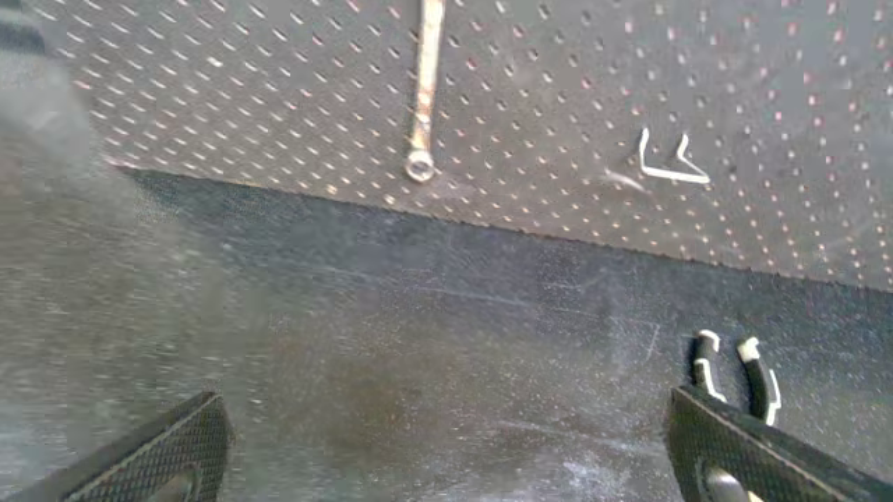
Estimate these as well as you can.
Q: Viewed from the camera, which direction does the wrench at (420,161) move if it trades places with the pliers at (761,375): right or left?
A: right
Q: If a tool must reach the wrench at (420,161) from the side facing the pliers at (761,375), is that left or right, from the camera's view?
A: right
